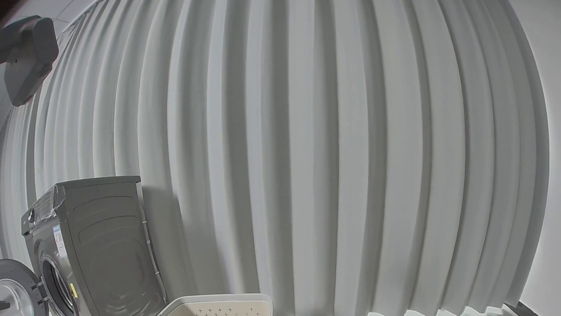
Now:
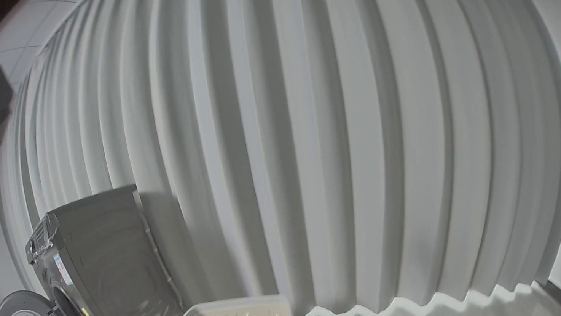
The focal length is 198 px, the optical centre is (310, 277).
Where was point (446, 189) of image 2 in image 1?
[421, 214]
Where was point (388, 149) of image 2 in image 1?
[372, 175]
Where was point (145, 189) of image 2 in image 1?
[148, 183]
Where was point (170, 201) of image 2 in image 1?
[170, 198]
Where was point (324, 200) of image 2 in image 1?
[312, 214]
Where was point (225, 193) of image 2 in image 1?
[223, 197]
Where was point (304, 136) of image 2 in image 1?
[300, 155]
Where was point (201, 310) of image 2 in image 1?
[186, 302]
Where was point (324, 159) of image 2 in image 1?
[315, 177]
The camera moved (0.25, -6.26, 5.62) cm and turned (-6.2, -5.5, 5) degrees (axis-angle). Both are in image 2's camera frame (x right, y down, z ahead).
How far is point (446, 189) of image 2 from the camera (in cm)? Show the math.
Same point in image 1: (421, 214)
Lens distortion: too large to triangulate
Depth by eye ≈ 64.1 cm
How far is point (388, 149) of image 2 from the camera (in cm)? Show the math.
Same point in image 1: (372, 175)
Lens distortion: too large to triangulate
Depth by eye ≈ 60.0 cm
